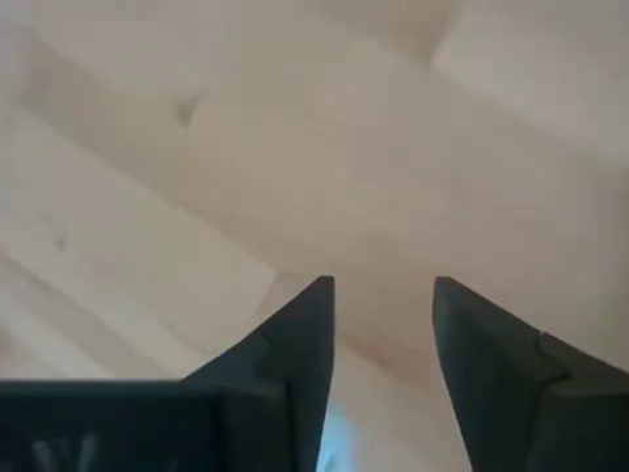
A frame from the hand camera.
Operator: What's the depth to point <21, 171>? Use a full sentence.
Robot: Measured from the camera, point <21, 171> is 30.1 cm away.
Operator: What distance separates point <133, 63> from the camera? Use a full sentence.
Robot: In camera coordinates, point <133, 63> has a depth of 27.6 cm.
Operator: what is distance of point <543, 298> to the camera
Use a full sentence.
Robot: From the viewpoint of this photo, point <543, 298> is 21.0 cm away.
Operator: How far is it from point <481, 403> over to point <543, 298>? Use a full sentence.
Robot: The distance separating point <481, 403> and point <543, 298> is roughly 15.8 cm.
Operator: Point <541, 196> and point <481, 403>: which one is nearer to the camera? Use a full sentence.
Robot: In this photo, of point <541, 196> and point <481, 403>, the one closer to the camera is point <481, 403>.
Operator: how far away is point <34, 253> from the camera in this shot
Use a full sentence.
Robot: The image puts point <34, 253> at a depth of 29.9 cm.
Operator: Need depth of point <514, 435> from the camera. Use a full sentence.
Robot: The distance from the camera to point <514, 435> comes out to 6.4 cm.
